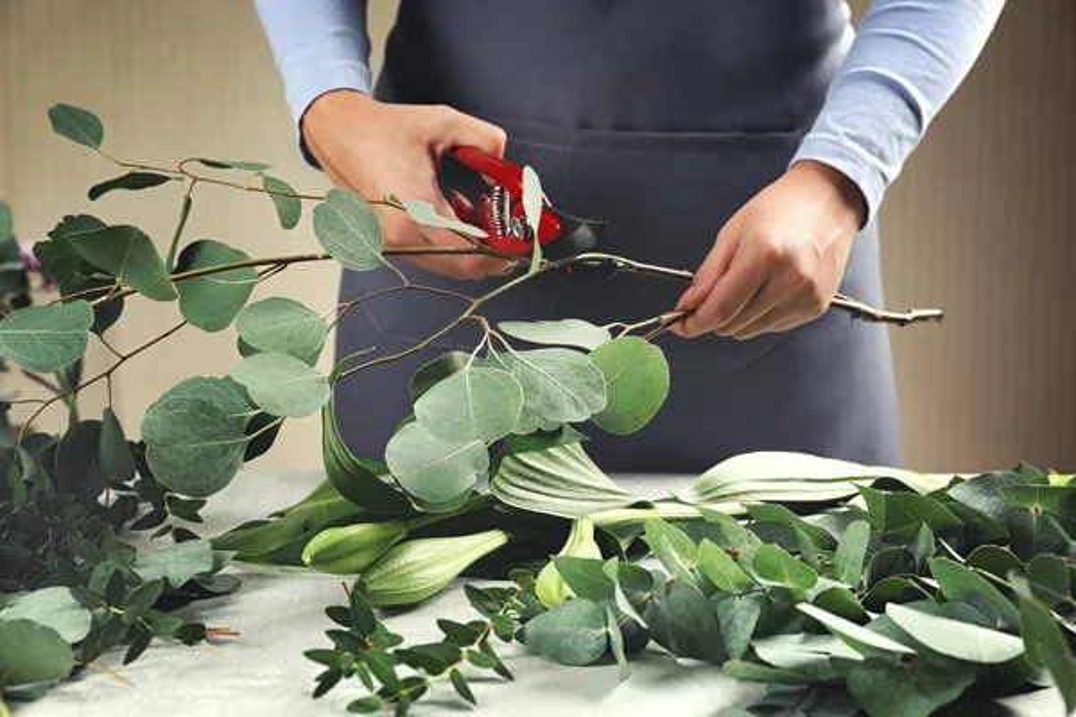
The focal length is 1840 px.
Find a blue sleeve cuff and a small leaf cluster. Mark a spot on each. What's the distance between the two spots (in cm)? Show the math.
Blue sleeve cuff: pixel (850, 167), depth ≈ 147.8 cm
Small leaf cluster: pixel (420, 660), depth ≈ 95.0 cm
Difference in the image plane ≈ 44.0 cm
Depth difference = 147.8 - 95.0 = 52.8 cm
Distance = sqrt(difference in the image plane^2 + depth difference^2) = sqrt(44.0^2 + 52.8^2) = 68.7 cm
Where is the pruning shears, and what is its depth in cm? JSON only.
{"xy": [515, 219], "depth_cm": 135.9}
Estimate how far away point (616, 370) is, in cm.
112.1
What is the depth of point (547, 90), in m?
1.721
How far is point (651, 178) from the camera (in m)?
1.716
